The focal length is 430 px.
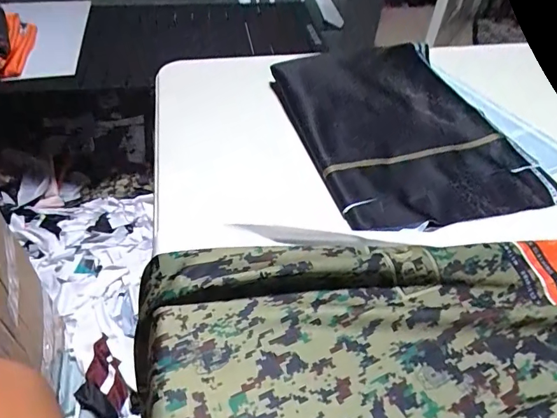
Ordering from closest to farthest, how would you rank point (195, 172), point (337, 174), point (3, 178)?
point (337, 174) → point (195, 172) → point (3, 178)

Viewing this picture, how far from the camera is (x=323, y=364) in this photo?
28.2cm

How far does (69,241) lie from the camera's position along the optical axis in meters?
1.228

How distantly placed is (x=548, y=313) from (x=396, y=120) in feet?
0.778

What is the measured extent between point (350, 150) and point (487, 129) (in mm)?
155

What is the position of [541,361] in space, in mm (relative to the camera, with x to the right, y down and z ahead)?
(177, 103, 302)

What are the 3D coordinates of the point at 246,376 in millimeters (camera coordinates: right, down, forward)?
(-20, 106, 271)

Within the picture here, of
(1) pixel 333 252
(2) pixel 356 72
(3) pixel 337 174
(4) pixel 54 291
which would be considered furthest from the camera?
(4) pixel 54 291

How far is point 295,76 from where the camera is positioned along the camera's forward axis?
48.6cm

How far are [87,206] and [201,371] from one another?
1171mm

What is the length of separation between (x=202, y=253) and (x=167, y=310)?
0.049 meters

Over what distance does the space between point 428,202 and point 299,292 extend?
15.7 centimetres

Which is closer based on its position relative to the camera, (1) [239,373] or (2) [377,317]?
(1) [239,373]

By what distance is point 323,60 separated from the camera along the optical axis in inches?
19.28

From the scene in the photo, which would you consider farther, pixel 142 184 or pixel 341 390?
pixel 142 184

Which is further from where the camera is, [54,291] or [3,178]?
[3,178]

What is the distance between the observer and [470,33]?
8.482ft

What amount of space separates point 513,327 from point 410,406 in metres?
0.101

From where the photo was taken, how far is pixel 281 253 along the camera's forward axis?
32.7 cm

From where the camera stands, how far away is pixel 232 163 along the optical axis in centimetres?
93.6

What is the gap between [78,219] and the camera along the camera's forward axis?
4.175 feet

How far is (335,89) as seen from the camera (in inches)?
18.72

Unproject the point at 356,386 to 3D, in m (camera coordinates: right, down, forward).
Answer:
(0.049, 0.112, 0.275)
